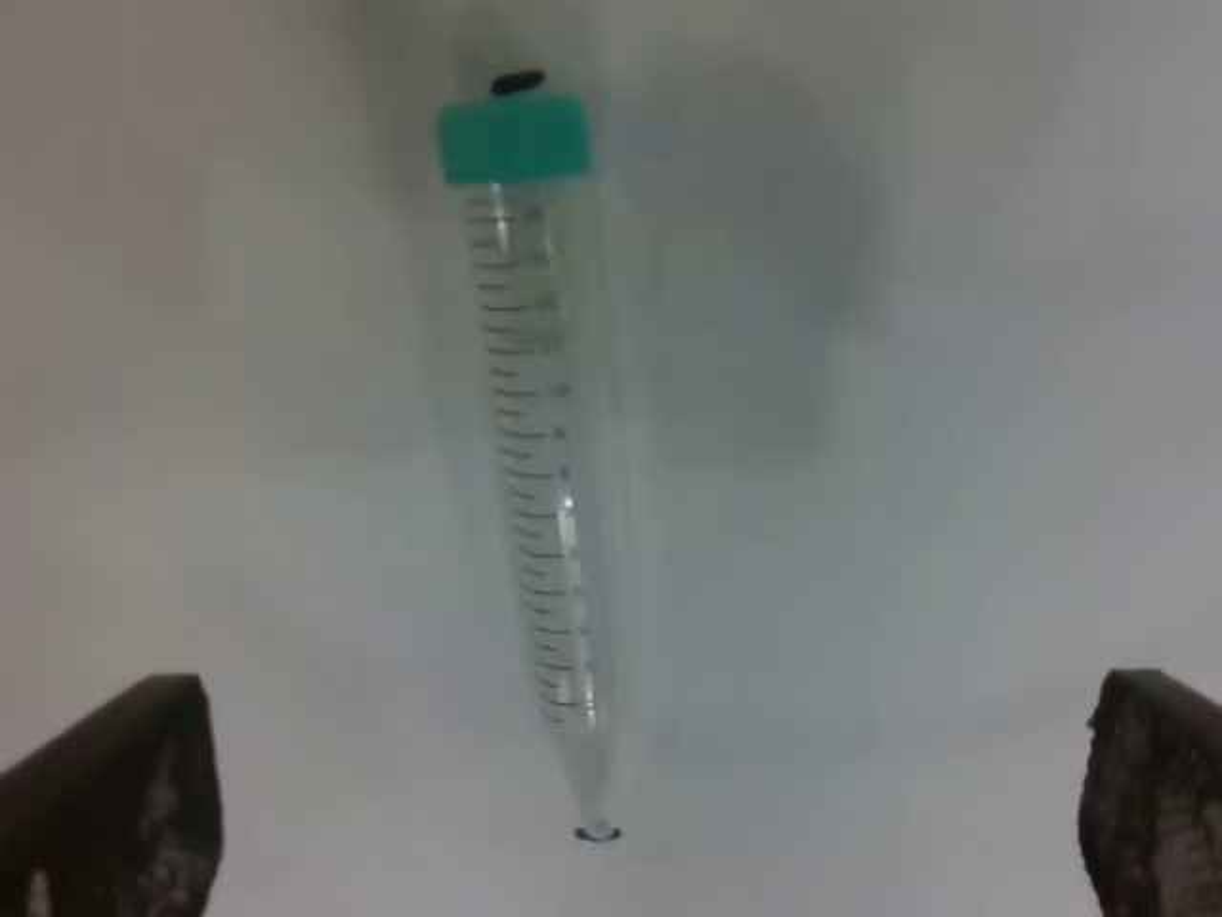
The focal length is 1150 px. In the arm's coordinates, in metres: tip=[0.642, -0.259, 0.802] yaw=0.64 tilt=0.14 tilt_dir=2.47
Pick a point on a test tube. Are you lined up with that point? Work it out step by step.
Test tube: at (539, 440)
Going straight down, the gripper lands at: (649, 523)
Offset right in the image: about -0.019 m
Offset up in the image: about 0.014 m
Image right, in the arm's axes = (cos(yaw), sin(yaw)) = (cos(0.64), sin(0.64)) = (0.802, 0.597)
Image up, in the arm's axes = (-sin(yaw), cos(yaw)) = (-0.597, 0.802)
Move = offset right * image right + offset up * image up = -0.019 * (0.802, 0.597) + 0.014 * (-0.597, 0.802) = (-0.024, 0.000) m
Target = tip + move = (0.642, -0.259) + (-0.024, 0.000) = (0.618, -0.259) m
Distance to move = sqrt((-0.024)^2 + 0.000^2) = 0.024 m
Lined up (within 0.02 m)? 0.024 >= 0.02, so no
